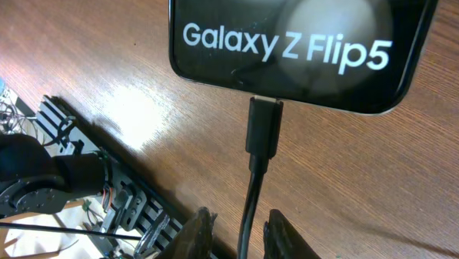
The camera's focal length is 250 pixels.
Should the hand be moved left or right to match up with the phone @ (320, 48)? Relative to the end effector, the phone @ (320, 48) falls on the right.
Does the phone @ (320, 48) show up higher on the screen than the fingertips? Yes.
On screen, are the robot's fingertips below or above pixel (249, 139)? In the shot, the robot's fingertips are below pixel (249, 139).
